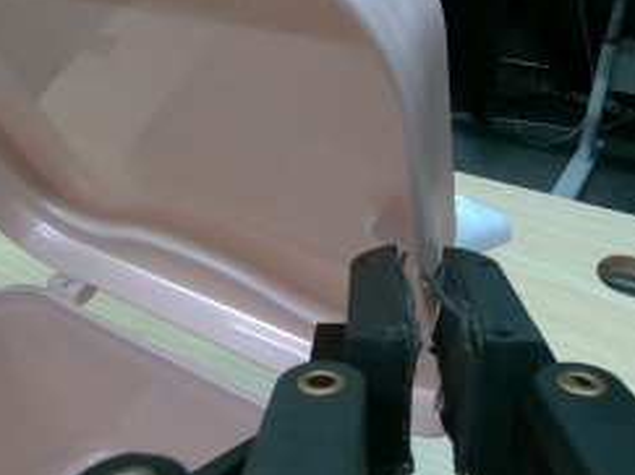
| point column 620, row 118 depth value | 173 cm. |
| point column 320, row 84 z distance from camera | 13 cm. |
| depth reading for point column 56, row 400 | 30 cm. |
| range to point column 82, row 61 | 18 cm. |
| point column 64, row 144 camera distance | 22 cm. |
| distance camera to point column 573, row 144 | 179 cm. |
| point column 521, row 262 z distance from camera | 44 cm. |
| point-to-point distance point column 56, row 400–point column 64, row 144 | 14 cm. |
